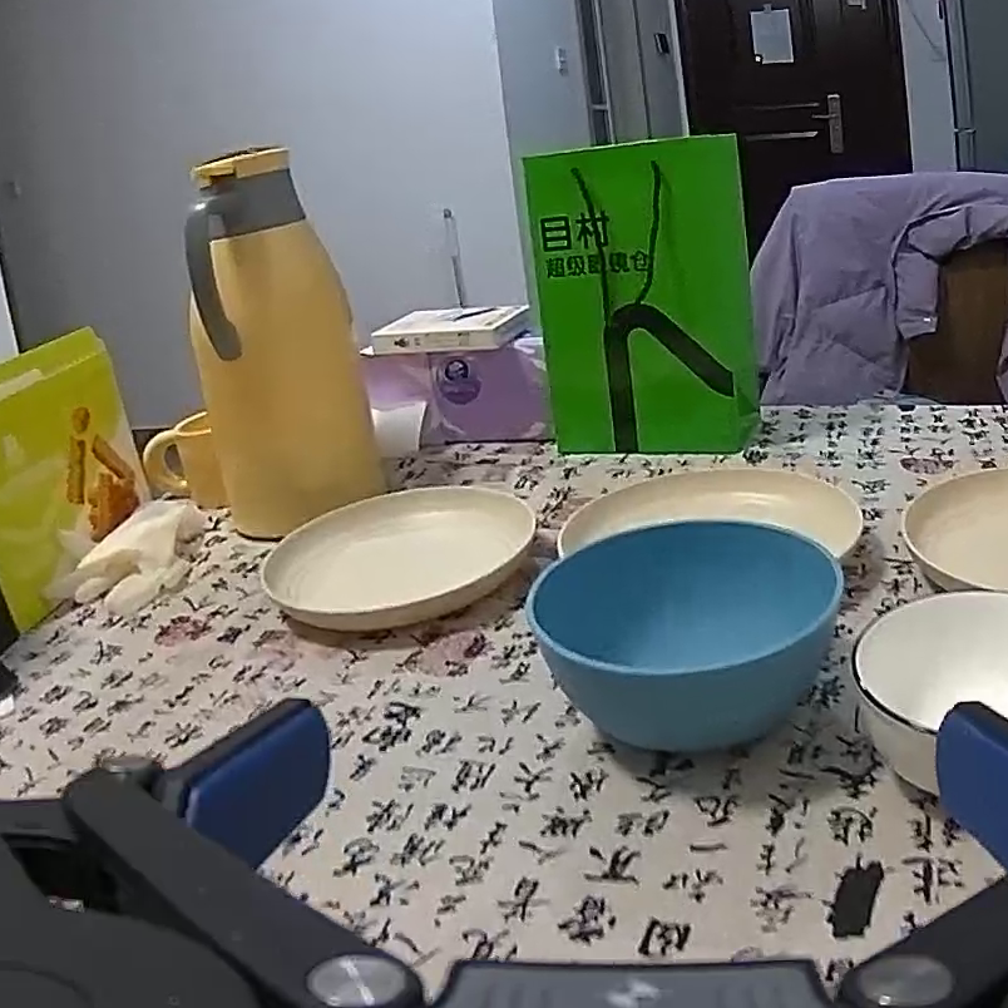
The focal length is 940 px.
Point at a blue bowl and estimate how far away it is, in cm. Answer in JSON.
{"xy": [678, 633], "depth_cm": 50.2}
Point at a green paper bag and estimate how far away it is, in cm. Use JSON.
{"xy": [636, 231], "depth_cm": 77.4}
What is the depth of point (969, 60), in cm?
285.4
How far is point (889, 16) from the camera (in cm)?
440.7
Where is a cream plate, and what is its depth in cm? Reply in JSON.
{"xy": [414, 554], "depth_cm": 68.2}
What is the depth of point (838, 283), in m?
1.40
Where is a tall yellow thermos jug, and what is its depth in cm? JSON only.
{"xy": [267, 311], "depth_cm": 68.4}
